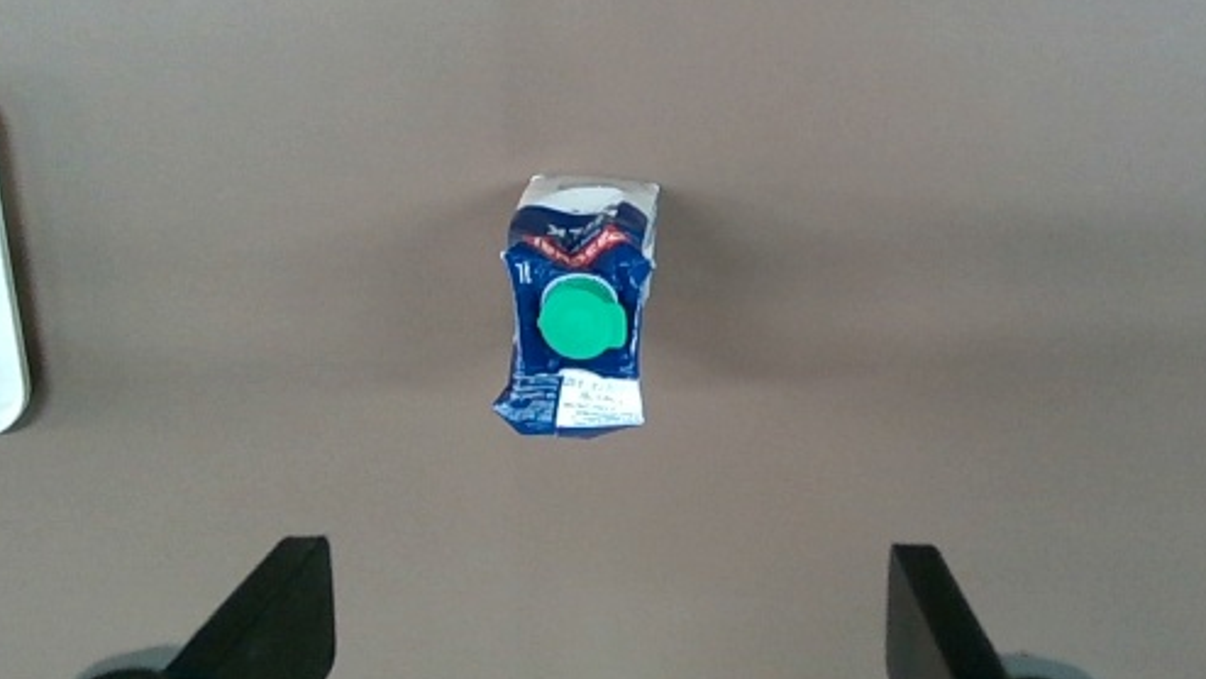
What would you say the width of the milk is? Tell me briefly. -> The width across the milk works out to 2.1 inches.
